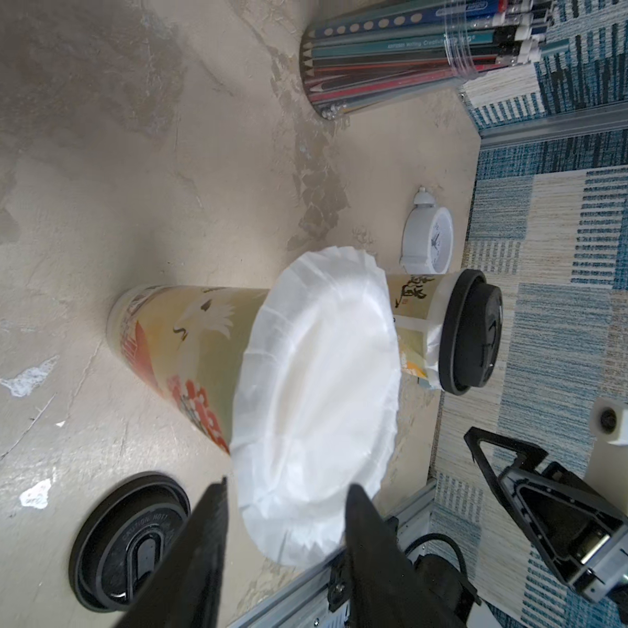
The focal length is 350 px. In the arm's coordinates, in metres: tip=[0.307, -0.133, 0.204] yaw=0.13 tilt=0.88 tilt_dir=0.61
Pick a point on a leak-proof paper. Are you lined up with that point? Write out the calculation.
Leak-proof paper: at (319, 401)
Spot straight below the gripper: (243, 475)
Error right in the image ≈ 0.037 m
Error up in the image ≈ 0.012 m
Image right, in the arm's axes = (cos(yaw), sin(yaw)) = (cos(0.13), sin(0.13)) = (0.992, 0.130)
Image up, in the arm's axes = (-sin(yaw), cos(yaw)) = (-0.130, 0.992)
Move = error right × image right + error up × image up = 0.037 × (0.992, 0.130) + 0.012 × (-0.130, 0.992) = (0.035, 0.017) m
New position = tip + move = (0.307, -0.133) + (0.035, 0.017) = (0.342, -0.116) m
Length of the move = √(0.035² + 0.017²) = 0.039 m
Lined up (within 0.02 m)? 0.039 ≥ 0.02, so no
